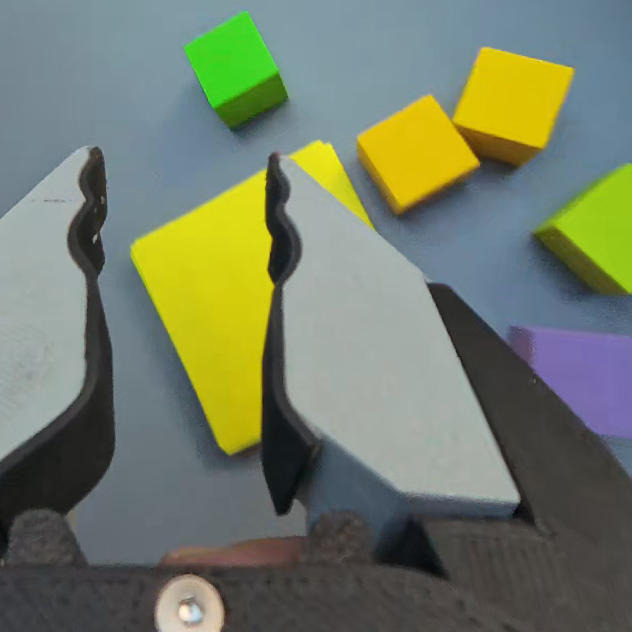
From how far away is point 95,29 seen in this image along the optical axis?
0.678 ft

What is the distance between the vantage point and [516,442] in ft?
0.261

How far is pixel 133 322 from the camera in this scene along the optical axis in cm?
21.2

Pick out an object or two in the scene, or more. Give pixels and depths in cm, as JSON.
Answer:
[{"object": "green cube", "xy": [234, 68], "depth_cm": 18.0}, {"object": "lime cube", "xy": [624, 228], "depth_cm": 17.5}, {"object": "purple cube", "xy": [587, 377], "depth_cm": 17.8}]

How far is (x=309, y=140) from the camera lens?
20.4cm

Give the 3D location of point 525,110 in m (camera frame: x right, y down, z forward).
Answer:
(0.058, -0.061, 0.176)

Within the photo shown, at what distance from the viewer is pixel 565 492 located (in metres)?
0.076

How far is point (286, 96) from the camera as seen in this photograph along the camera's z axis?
20.1 cm

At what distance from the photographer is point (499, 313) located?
20.3 cm

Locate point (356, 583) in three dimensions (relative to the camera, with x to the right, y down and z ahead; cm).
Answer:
(0.2, 2.3, 5.9)

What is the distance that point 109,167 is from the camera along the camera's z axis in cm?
20.9
